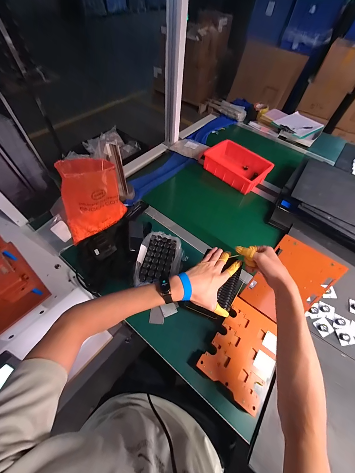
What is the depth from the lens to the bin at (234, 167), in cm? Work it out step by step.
Edge pixels: (209, 147), (262, 182)
Actual size across the line of sight ≈ 31.8 cm
Size in the image = √((262 - 209)² + (182 - 147)²) = 64 px
Focal length ≈ 190 px
Depth = focal length · actual size / size in the image = 190 · 31.8 / 64 = 94.4 cm
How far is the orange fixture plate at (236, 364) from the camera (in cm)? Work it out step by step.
Edge pixels: (269, 319), (227, 389)
Actual size across the line of sight ≈ 22.8 cm
Size in the image = √((269 - 227)² + (389 - 319)²) = 82 px
Depth = focal length · actual size / size in the image = 190 · 22.8 / 82 = 52.8 cm
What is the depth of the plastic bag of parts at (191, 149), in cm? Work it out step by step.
Edge pixels: (168, 148), (208, 146)
Actual size across the line of sight ≈ 22.8 cm
Size in the image = √((208 - 168)² + (148 - 146)²) = 40 px
Depth = focal length · actual size / size in the image = 190 · 22.8 / 40 = 108.3 cm
